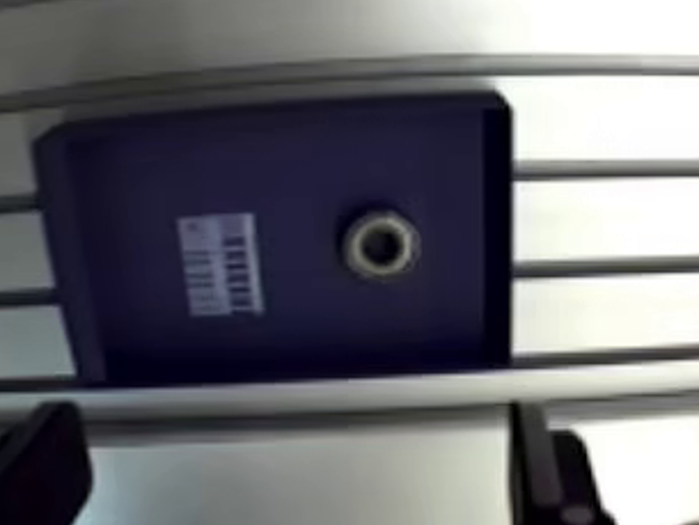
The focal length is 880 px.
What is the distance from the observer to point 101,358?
1.341ft

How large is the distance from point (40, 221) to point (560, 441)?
13.12 inches

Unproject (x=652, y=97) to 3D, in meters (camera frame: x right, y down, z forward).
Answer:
(0.138, -0.078, 0.384)

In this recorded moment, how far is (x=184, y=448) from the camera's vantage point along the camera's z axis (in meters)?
0.452

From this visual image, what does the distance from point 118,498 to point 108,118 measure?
210mm

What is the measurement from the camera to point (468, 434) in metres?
0.446

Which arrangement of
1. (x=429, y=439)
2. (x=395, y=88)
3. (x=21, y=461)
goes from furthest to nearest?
(x=429, y=439) > (x=395, y=88) > (x=21, y=461)

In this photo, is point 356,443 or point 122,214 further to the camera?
point 356,443

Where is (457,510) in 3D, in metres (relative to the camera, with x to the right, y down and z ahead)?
(0.058, 0.135, 0.464)

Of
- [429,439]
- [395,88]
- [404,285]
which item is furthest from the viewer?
[429,439]

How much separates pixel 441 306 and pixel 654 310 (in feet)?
0.358

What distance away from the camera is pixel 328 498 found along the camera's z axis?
0.463m

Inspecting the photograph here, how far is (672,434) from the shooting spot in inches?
17.29

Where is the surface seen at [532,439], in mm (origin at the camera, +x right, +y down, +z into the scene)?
(31, 30, 144)

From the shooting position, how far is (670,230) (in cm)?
40.7

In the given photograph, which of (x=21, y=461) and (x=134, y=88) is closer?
(x=21, y=461)

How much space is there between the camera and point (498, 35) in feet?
1.238

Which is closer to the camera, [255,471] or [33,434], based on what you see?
[33,434]

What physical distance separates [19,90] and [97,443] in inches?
7.36

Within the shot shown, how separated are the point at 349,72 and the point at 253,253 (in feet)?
0.311

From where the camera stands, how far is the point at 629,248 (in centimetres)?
41.2

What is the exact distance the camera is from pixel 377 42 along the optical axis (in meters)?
0.381

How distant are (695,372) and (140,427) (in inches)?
11.67
